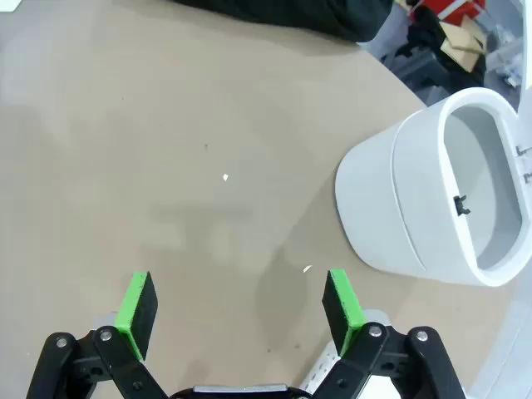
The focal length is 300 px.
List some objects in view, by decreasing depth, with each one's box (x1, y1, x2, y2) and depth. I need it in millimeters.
1. cardboard piece: [461, 16, 487, 53]; 1167 mm
2. cardboard piece: [440, 22, 484, 54]; 915 mm
3. cardboard piece: [441, 39, 480, 72]; 905 mm
4. white plastic bin: [335, 88, 532, 286]; 146 mm

